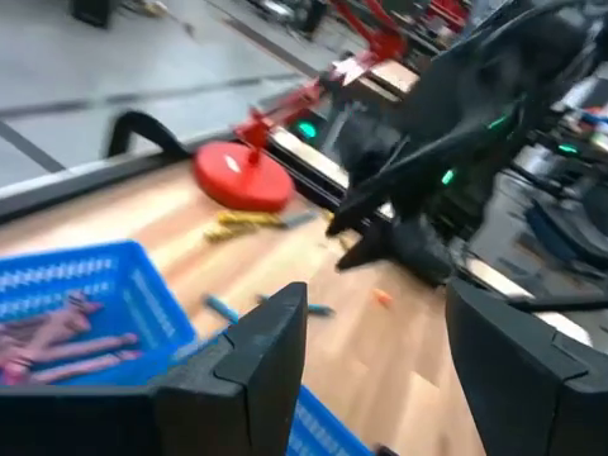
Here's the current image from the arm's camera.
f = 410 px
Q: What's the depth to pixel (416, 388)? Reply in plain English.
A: The z-distance from the camera to pixel (416, 388) is 45.0 centimetres.
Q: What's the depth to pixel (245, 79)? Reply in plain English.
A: The z-distance from the camera to pixel (245, 79) is 358.2 centimetres.
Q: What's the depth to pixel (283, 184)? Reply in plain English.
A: The z-distance from the camera to pixel (283, 184) is 62.3 centimetres.
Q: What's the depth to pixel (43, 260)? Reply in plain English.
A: The z-distance from the camera to pixel (43, 260) is 32.2 centimetres.
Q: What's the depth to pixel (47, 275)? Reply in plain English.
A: The z-distance from the camera to pixel (47, 275) is 33.0 centimetres.
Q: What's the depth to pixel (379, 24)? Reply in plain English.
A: The z-distance from the camera to pixel (379, 24) is 53.3 centimetres.
